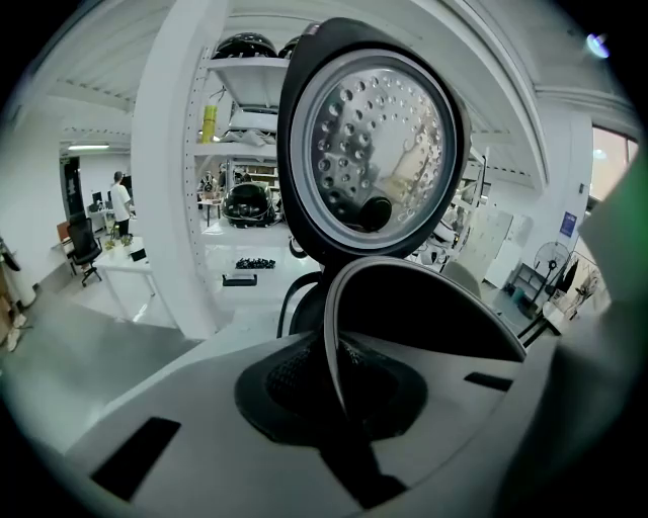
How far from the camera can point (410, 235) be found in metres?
0.22

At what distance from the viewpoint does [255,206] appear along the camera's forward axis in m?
0.81

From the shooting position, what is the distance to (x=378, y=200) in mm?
175

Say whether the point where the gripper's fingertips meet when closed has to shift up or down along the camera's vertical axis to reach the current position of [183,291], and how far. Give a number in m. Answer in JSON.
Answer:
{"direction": "down", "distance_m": 0.135}

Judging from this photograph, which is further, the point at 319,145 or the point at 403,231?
the point at 403,231

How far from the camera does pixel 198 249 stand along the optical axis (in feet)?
2.20

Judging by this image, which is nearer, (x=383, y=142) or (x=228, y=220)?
(x=383, y=142)

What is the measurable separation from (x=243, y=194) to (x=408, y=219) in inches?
34.15

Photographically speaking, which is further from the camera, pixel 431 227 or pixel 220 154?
pixel 220 154

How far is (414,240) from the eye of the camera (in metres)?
0.22

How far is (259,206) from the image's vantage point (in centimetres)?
83.2

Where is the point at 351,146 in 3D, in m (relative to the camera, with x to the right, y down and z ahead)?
(0.030, -0.117, 0.138)

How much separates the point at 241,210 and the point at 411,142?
2.727 ft

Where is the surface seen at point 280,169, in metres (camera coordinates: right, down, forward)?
(-0.038, -0.080, 0.125)

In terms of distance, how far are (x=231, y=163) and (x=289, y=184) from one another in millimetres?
1252

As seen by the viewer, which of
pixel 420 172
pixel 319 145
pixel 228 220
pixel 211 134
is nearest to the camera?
pixel 319 145

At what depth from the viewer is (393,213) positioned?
0.638ft

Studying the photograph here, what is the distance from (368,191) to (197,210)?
0.81m

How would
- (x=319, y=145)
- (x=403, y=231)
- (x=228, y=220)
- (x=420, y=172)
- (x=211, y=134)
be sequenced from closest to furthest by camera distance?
(x=319, y=145), (x=420, y=172), (x=403, y=231), (x=211, y=134), (x=228, y=220)

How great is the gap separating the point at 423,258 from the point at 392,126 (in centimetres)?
110.6

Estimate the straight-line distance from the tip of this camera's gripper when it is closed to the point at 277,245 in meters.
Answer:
0.71

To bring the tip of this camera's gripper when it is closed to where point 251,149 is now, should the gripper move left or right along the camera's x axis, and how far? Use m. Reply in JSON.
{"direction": "left", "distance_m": 0.307}

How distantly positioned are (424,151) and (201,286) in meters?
1.07

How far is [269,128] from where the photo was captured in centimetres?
53.6

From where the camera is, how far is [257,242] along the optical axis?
749 mm

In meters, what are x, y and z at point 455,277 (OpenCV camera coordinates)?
(0.799, 0.123, 0.753)

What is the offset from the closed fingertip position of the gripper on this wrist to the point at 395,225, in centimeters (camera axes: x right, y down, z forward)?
(9.6, -10.0, 9.5)
